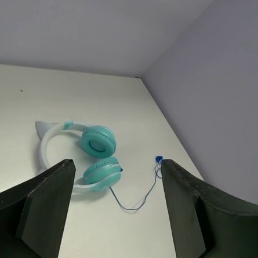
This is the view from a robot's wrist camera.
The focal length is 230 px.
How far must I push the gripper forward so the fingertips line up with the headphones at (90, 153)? 0.247 metres
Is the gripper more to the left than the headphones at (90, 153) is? no
